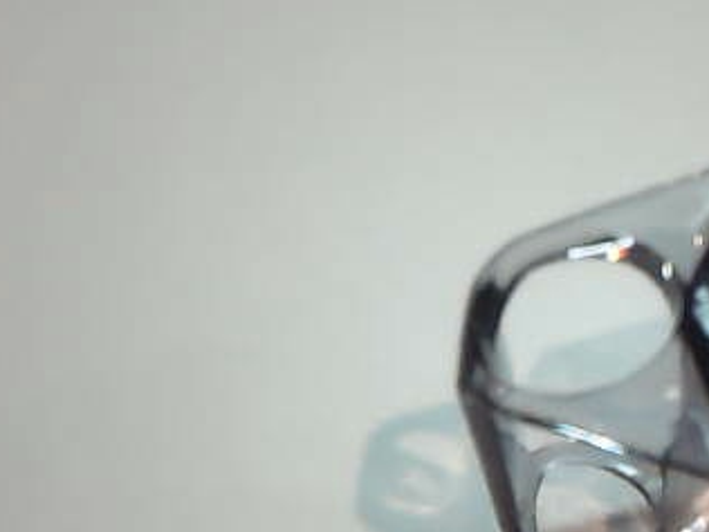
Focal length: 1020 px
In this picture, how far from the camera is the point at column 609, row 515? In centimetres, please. Roughly 19.9 centimetres.
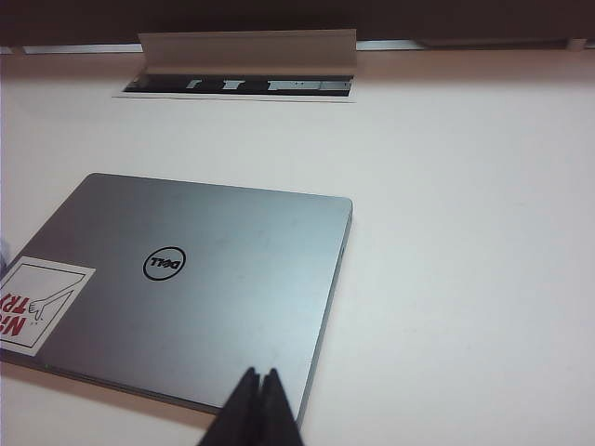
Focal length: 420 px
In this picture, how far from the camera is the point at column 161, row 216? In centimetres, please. Roughly 44.9 centimetres.
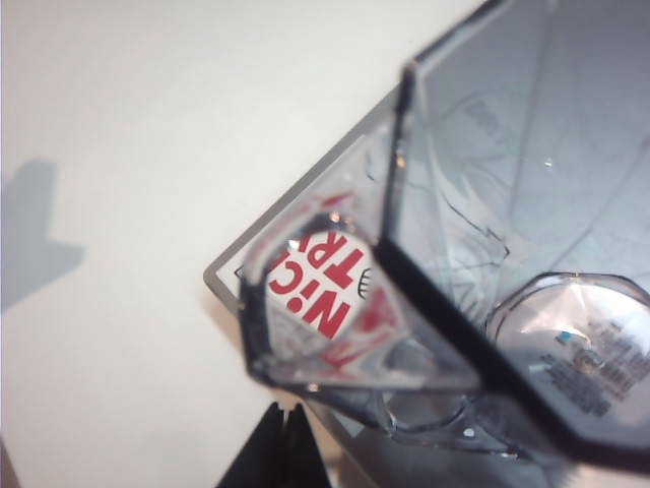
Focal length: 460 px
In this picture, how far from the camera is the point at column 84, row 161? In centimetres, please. Roughly 30.4 centimetres.
